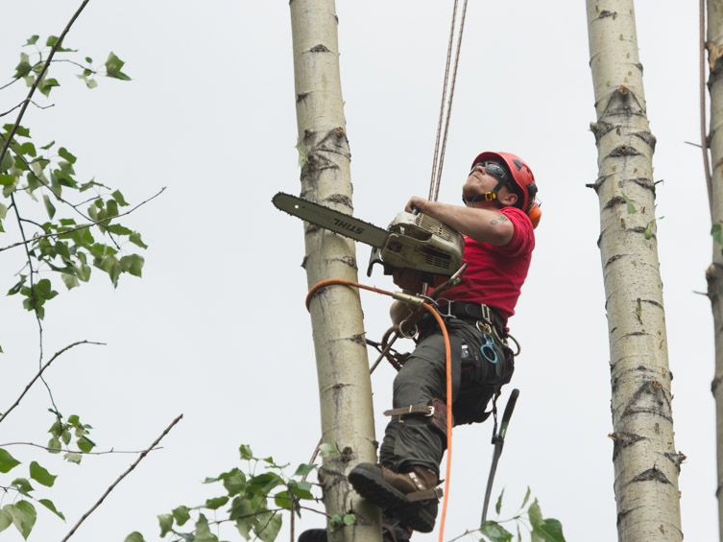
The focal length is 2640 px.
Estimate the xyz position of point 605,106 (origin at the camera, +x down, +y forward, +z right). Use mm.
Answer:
(-623, 9936, 920)

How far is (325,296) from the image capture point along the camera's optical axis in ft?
23.1

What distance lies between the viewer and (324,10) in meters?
7.73

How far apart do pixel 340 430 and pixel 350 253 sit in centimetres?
71

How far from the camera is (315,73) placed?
7.53 m

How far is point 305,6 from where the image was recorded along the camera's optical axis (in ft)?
25.3

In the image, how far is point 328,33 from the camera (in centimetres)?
768

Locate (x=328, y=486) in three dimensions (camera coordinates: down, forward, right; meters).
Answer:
(0.54, 6.59, -0.08)

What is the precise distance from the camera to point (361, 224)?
24.1 feet

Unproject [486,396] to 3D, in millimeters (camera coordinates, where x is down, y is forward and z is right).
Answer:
(427, 8960, 424)

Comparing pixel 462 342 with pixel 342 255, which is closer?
pixel 342 255

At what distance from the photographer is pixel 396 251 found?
8031mm

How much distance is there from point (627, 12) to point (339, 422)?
12.8 feet

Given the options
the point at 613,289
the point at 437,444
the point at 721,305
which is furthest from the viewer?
the point at 613,289

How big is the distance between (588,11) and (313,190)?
3311 millimetres

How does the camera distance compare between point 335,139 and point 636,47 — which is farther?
point 636,47

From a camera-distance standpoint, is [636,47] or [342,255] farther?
[636,47]

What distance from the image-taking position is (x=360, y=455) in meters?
6.63

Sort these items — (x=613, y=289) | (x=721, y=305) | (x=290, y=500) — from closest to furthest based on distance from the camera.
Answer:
1. (x=721, y=305)
2. (x=290, y=500)
3. (x=613, y=289)

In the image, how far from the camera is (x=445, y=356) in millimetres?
8222

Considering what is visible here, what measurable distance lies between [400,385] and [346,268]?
86cm

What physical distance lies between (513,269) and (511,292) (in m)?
0.09

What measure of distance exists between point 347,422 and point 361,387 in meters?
0.13
